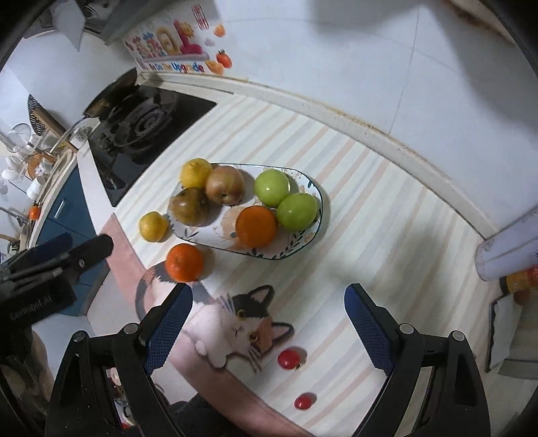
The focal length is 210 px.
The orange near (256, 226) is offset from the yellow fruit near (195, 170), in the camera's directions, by 10.6 cm to the right, 9.5 cm down and 3.6 cm back.
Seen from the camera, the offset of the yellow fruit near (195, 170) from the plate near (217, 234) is 3.7 cm to the left, 10.7 cm up and 2.2 cm back.
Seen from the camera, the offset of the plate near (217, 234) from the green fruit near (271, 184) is 9.1 cm to the left, 7.6 cm down and 4.1 cm forward.
